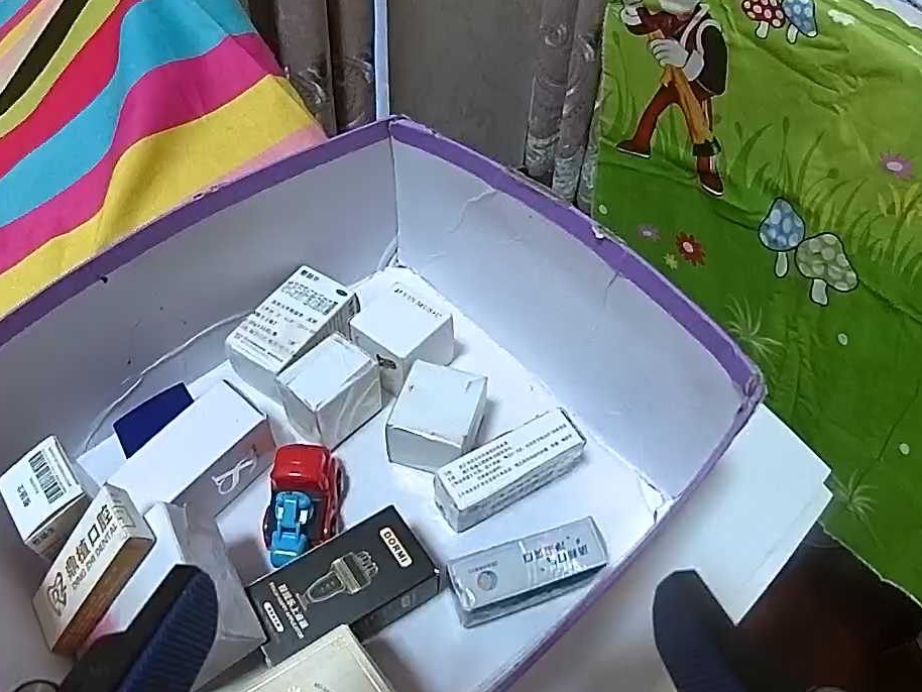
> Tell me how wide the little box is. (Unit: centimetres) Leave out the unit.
5.1
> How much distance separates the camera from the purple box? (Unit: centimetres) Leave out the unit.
27.6
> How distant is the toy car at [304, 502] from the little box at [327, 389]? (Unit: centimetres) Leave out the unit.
5.6
